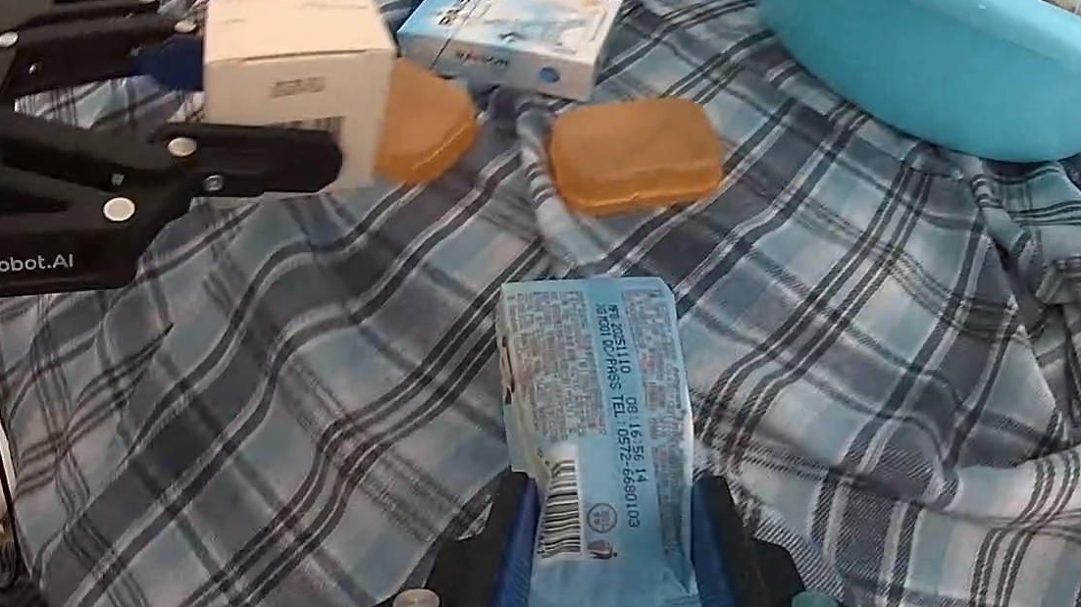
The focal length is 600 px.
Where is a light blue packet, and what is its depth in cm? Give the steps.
Pixel: (590, 354)
Opposite edges: (511, 464), (692, 447)
Apparent span = sqrt((692 - 511)^2 + (464 - 447)^2) = 182 px
Physical span: about 3.8 cm
Depth = focal length * physical span / apparent span = 600 * 3.8 / 182 = 12.5 cm
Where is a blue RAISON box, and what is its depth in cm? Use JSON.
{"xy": [487, 30], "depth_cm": 22.7}
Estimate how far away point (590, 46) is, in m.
0.23
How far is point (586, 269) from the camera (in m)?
0.19
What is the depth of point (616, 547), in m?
0.11
